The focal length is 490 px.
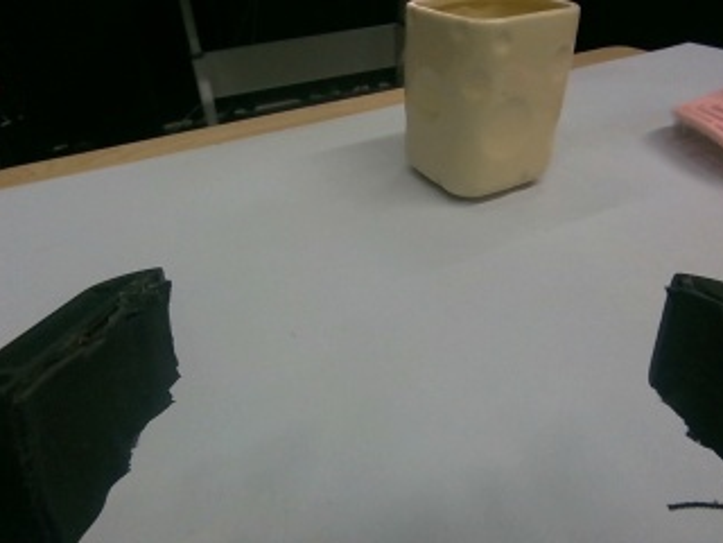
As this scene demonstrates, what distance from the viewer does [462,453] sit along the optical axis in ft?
0.599

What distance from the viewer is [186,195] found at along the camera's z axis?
349 mm

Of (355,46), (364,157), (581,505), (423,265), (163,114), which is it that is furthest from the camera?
(355,46)

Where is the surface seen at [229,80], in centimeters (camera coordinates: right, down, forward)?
(-45.2, -65.2, 167.5)

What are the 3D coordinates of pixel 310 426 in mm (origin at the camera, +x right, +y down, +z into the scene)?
(-20, 61, 195)

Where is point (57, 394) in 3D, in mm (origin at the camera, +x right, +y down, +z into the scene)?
(-37, 15, 60)

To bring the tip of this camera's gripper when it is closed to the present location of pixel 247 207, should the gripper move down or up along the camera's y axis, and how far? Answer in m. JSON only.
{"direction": "up", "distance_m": 0.051}

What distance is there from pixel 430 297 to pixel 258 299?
8.9 cm

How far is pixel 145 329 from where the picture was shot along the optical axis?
0.079 m

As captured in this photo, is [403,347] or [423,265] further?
[423,265]

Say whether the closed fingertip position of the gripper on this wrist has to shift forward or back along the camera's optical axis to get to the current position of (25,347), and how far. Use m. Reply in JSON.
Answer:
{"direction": "back", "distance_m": 0.050}

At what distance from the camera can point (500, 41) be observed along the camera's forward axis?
0.857 ft

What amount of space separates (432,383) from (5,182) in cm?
41.5

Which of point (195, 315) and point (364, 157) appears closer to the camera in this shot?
point (195, 315)

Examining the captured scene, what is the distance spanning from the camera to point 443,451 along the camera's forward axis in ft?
0.602

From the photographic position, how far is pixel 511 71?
27.3 centimetres

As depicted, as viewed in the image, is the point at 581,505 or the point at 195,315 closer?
the point at 581,505

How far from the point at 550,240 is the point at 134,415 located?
0.261m

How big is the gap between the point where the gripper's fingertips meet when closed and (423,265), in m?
0.162

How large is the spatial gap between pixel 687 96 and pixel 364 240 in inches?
15.33

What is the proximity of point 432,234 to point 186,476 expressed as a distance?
0.616 feet

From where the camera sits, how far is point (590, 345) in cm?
22.2

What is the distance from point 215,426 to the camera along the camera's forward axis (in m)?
0.197

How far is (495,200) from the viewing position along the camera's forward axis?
326 mm

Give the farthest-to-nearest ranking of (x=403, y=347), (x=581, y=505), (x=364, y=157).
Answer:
(x=364, y=157)
(x=403, y=347)
(x=581, y=505)

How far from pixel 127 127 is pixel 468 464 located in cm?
172.5

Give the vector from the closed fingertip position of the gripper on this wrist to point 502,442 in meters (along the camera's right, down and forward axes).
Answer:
(0.043, 0.057, 0.072)
